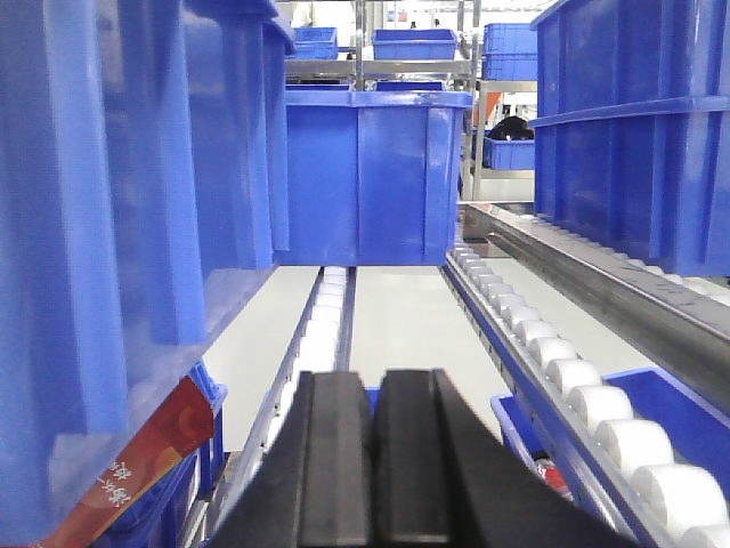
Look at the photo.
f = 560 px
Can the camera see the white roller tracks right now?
Yes

